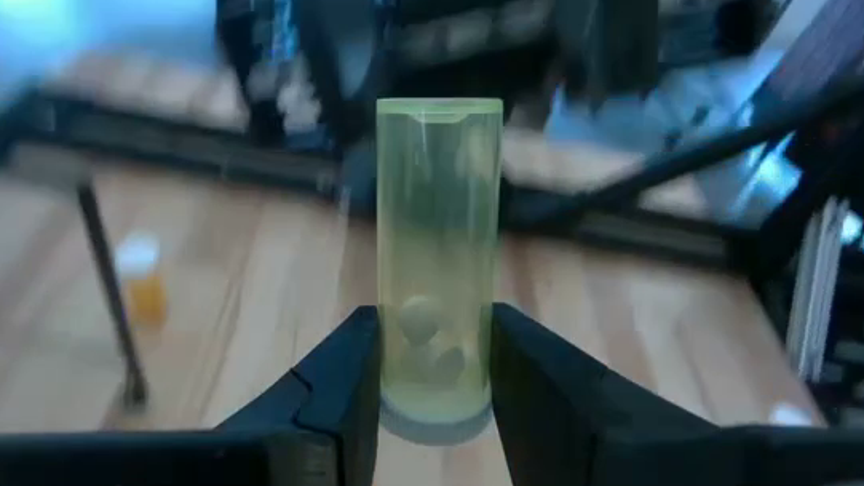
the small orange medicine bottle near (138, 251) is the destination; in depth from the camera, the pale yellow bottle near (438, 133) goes farther
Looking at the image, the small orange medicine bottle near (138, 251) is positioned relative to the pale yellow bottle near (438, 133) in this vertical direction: down.
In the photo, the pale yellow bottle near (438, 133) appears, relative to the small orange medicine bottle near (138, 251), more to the right.
